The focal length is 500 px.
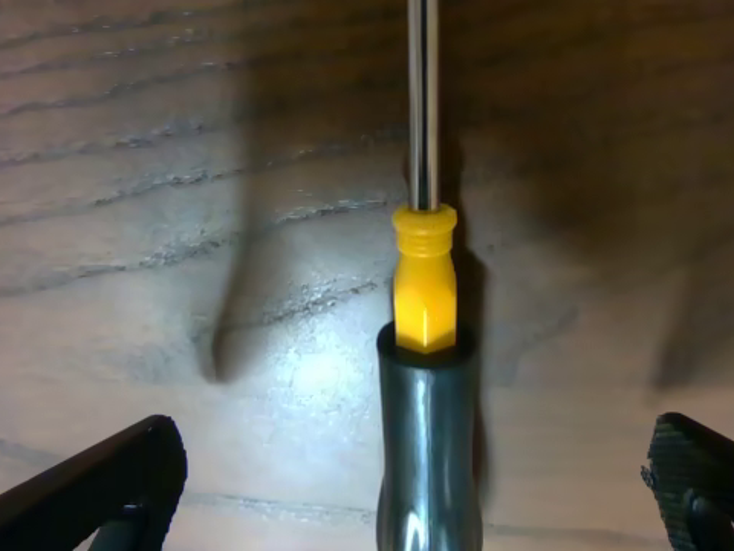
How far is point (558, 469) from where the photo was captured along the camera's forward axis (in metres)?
0.111

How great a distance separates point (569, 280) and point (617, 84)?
35 millimetres

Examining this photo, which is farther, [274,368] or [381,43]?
[274,368]

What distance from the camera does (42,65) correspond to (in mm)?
83

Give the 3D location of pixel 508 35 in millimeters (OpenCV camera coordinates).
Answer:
(21, -36, 73)

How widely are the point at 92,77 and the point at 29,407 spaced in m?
0.078

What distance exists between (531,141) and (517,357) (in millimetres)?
43

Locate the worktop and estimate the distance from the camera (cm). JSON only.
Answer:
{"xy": [104, 182], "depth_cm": 9.1}

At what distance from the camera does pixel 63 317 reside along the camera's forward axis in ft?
0.348

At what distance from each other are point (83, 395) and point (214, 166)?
65 mm

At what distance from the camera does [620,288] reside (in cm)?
8.9

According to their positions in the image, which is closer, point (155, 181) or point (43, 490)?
point (43, 490)

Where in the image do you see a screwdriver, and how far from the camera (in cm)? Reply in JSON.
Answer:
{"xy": [424, 291], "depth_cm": 8.0}

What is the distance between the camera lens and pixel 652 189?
0.264ft

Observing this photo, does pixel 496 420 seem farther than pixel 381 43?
Yes

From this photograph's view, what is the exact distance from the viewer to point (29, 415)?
0.393ft

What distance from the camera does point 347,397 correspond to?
108mm

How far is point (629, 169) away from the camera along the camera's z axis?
80 millimetres

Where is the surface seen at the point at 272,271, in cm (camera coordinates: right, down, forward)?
(-1.8, -0.1, 9.6)
